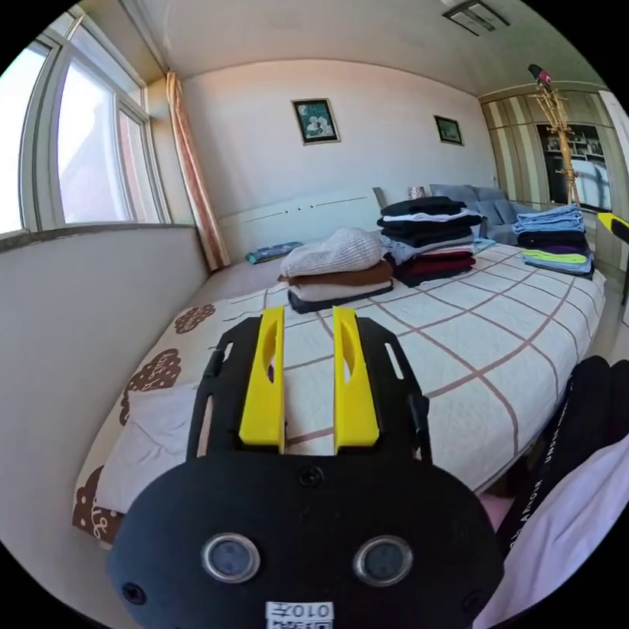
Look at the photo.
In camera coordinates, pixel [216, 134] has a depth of 2054 millimeters.
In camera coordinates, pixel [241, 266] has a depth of 2353 millimeters.
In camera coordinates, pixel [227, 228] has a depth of 2559 millimeters.
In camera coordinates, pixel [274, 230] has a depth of 2685 millimeters.
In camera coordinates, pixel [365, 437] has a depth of 63 millimeters.
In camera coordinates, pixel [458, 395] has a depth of 384 millimeters.
